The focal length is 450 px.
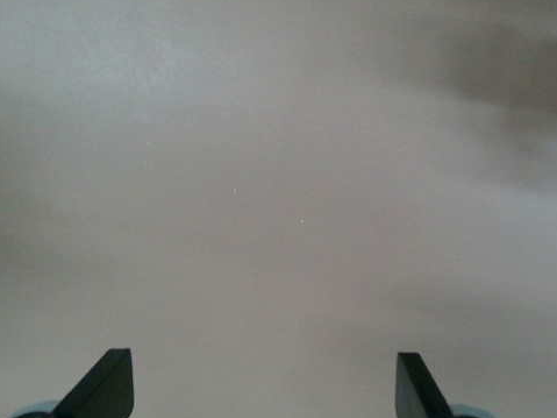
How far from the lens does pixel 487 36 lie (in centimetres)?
55.4

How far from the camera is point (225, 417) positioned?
0.647 metres

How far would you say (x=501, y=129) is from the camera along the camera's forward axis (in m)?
0.568

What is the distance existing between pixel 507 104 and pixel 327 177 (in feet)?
0.823

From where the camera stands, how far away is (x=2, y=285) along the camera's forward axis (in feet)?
2.113

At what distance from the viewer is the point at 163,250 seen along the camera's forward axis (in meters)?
0.621

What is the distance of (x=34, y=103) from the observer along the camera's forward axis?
23.88 inches

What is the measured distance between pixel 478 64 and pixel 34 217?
24.62 inches

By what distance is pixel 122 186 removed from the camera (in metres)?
0.613

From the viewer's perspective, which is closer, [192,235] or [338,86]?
[338,86]

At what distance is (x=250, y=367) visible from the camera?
0.635 m

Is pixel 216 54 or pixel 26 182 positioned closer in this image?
pixel 216 54

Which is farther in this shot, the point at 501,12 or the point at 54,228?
the point at 54,228

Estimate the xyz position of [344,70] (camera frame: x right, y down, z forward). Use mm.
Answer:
(86, -178, 572)

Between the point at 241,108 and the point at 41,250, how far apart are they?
1.114ft

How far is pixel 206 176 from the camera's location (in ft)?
1.979

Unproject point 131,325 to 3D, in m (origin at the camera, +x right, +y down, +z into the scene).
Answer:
(-0.204, 0.162, 0.639)

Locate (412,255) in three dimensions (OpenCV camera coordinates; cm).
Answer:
(18.0, 6.2, 59.8)

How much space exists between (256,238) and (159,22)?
1.007ft

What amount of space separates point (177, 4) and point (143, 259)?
33.9cm

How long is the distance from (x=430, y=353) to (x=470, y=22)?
0.441 m
